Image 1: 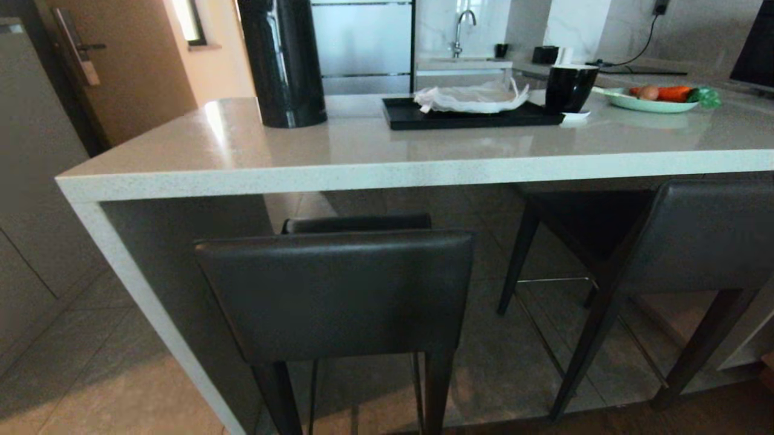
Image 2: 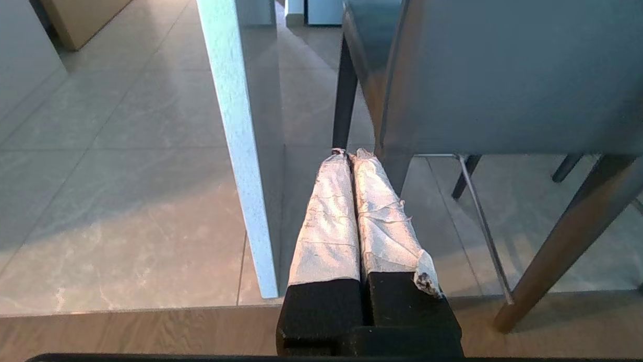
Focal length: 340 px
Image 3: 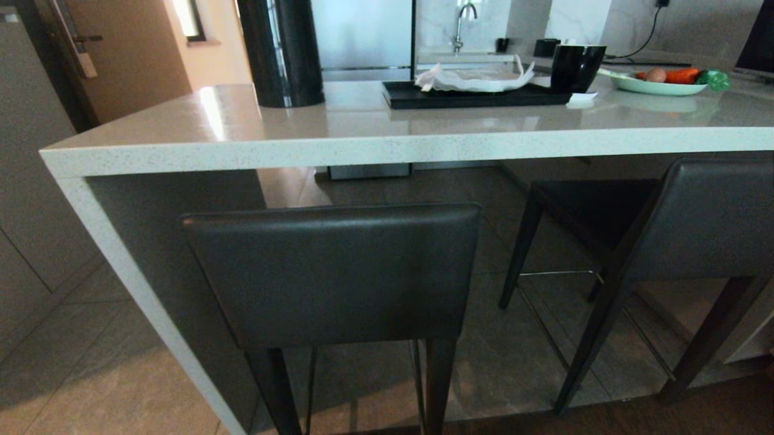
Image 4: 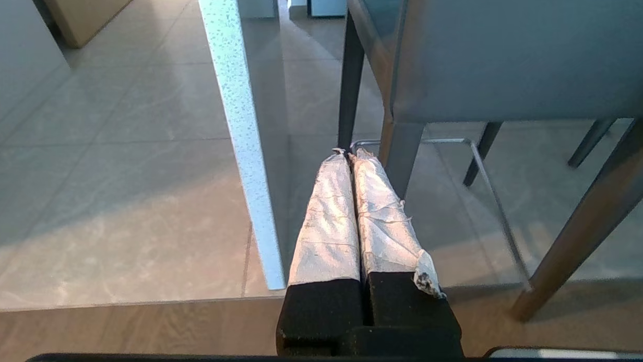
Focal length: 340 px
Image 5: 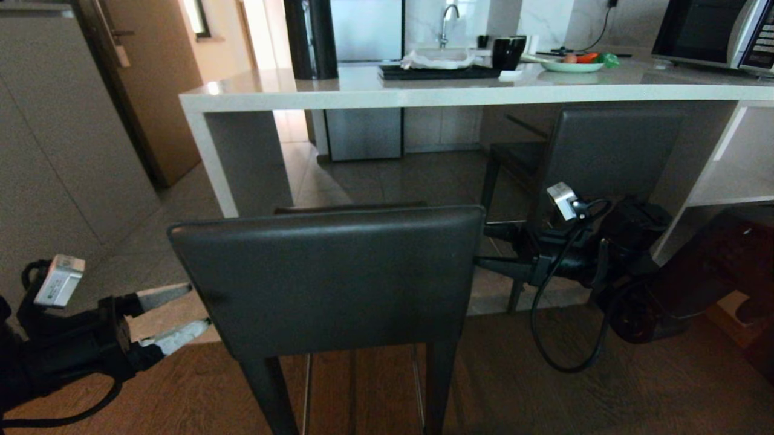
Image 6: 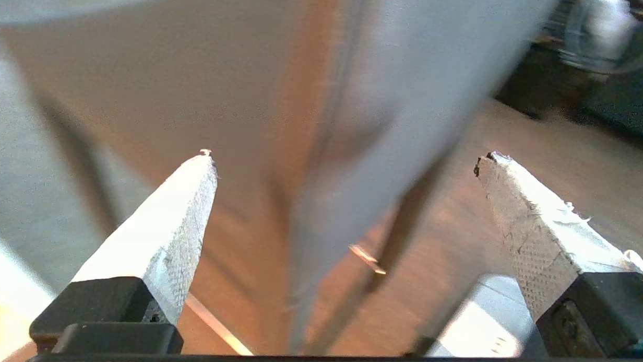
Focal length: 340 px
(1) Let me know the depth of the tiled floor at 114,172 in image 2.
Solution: Roughly 1.094m.
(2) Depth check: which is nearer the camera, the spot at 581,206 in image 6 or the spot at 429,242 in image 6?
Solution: The spot at 429,242 in image 6.
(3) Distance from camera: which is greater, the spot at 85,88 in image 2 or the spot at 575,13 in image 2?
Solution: The spot at 85,88 in image 2.
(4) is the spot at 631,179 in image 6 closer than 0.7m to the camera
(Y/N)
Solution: N.
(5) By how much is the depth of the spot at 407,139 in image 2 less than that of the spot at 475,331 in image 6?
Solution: 0.164m.
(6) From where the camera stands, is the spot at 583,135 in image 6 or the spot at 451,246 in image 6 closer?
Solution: The spot at 451,246 in image 6.
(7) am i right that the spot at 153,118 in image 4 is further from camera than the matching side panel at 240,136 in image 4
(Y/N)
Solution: Y.
